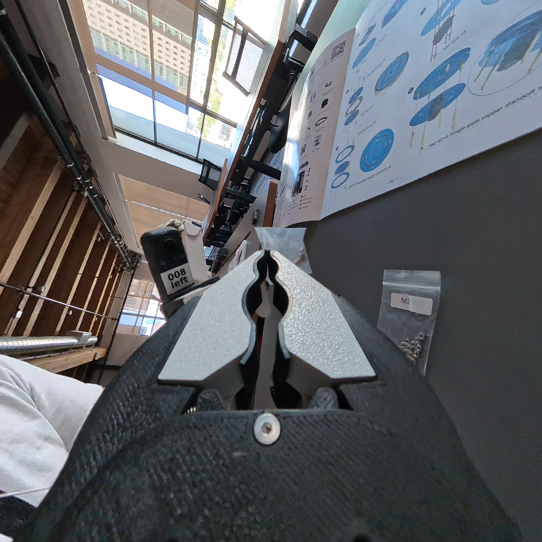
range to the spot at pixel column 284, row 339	7.3 centimetres
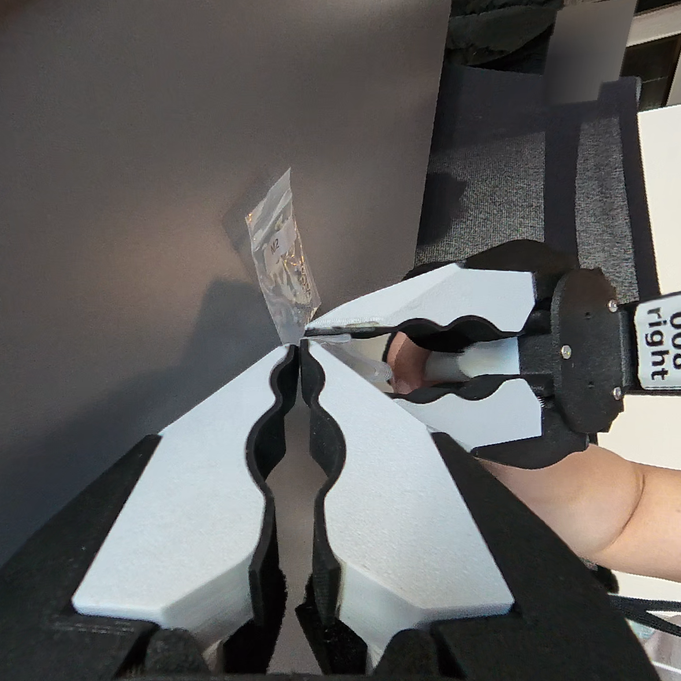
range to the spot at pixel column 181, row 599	6.0 centimetres
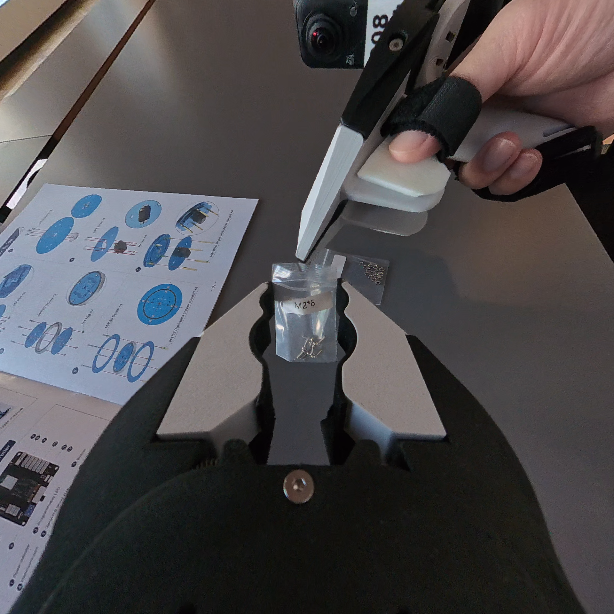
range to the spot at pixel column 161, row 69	42.2 centimetres
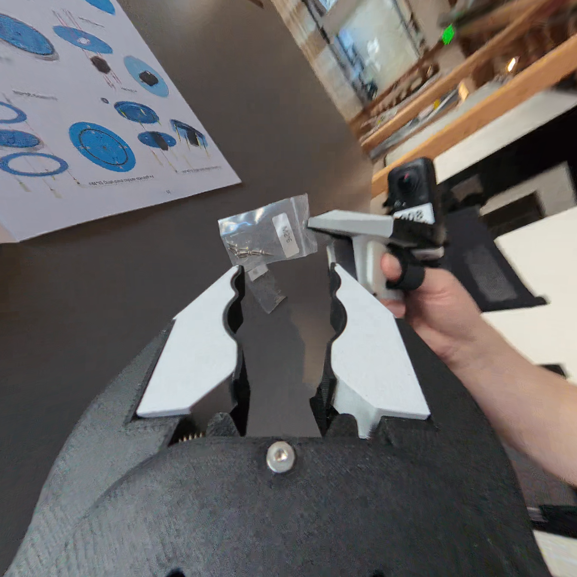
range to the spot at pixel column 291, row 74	62.4 centimetres
